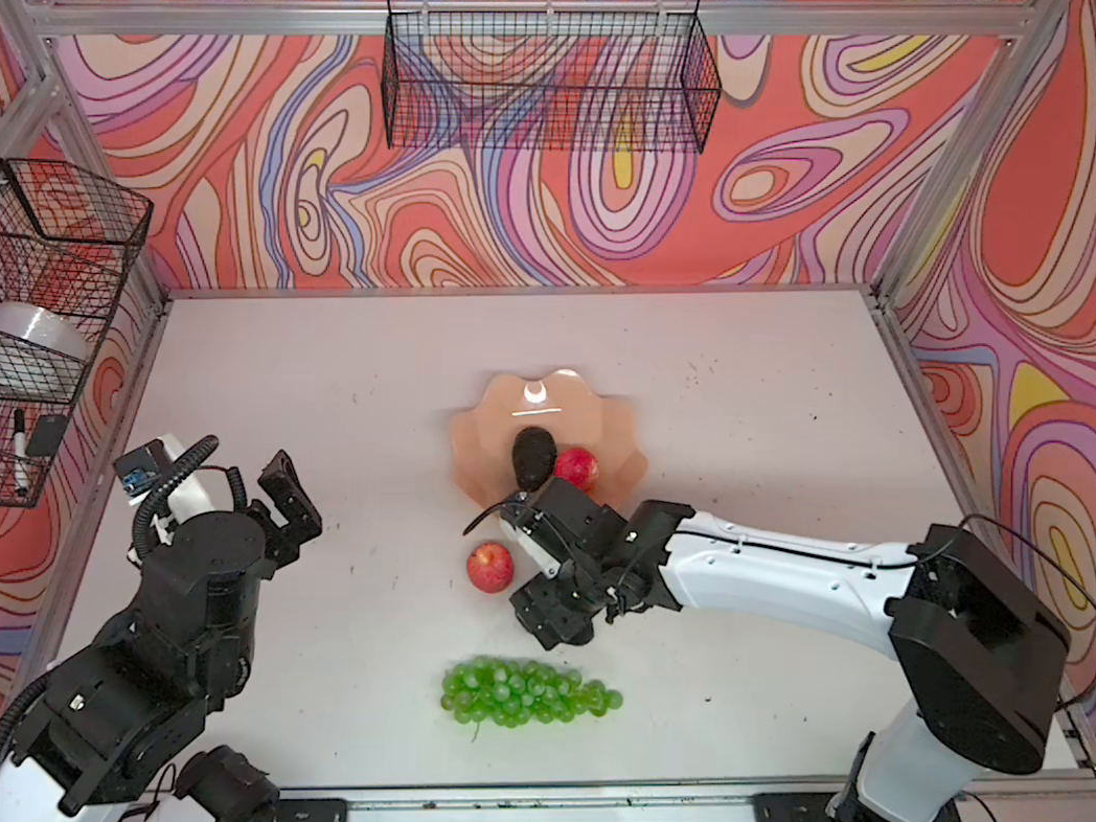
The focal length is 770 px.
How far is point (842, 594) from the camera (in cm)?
49.8
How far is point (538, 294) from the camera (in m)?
1.272
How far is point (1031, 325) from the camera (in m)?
0.949
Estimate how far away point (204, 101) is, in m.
1.019
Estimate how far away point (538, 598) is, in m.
0.769
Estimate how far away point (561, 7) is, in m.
0.913
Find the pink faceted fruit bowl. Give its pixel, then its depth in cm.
(482, 433), 102.1 cm
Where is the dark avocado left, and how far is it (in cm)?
(533, 452), 98.7 cm
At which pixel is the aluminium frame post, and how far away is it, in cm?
(1028, 42), 93.4 cm
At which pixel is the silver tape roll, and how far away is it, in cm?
(60, 332), 74.8 cm
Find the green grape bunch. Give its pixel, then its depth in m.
(477, 692), 0.803 m
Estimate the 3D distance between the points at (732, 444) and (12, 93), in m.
1.011
